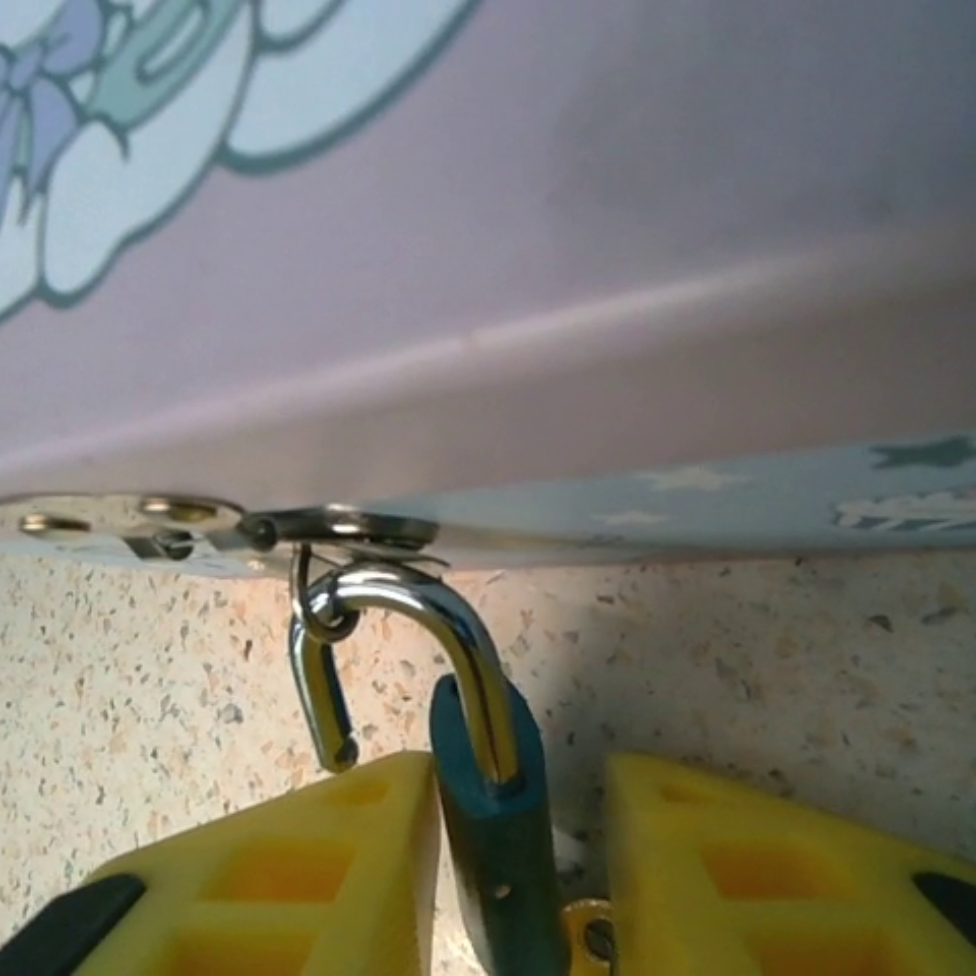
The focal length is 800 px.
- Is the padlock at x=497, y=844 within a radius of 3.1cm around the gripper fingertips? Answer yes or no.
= yes
